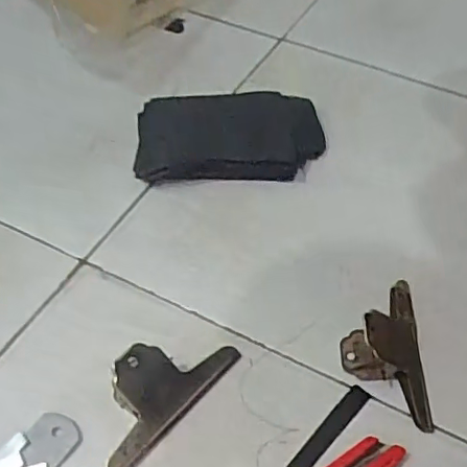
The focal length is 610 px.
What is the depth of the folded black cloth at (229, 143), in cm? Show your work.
Edges: (139, 139), (325, 135)
True size ≈ 19.7 cm
Size in the image = √((325 − 139)² + (139 − 135)²) = 186 px
Depth = focal length × true size / size in the image = 610 × 19.7 / 186 = 64.6 cm
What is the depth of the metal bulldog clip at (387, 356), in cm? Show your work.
Edges: (398, 280), (425, 433)
True size ≈ 12.7 cm
Size in the image = √((425 − 398)² + (433 − 280)²) = 155 px
Depth = focal length × true size / size in the image = 610 × 12.7 / 155 = 50.0 cm
